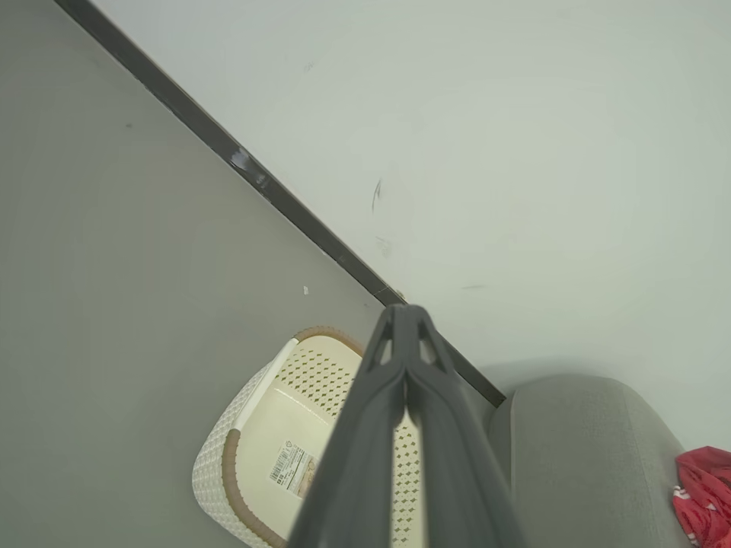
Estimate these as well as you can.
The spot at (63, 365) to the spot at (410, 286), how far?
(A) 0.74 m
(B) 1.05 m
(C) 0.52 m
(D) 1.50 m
C

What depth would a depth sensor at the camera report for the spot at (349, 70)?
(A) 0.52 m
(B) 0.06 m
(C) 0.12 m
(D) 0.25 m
A

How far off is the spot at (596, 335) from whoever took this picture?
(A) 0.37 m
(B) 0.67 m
B

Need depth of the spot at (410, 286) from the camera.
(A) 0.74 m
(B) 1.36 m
A

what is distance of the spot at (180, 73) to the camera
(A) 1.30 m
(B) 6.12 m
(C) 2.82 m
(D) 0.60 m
D

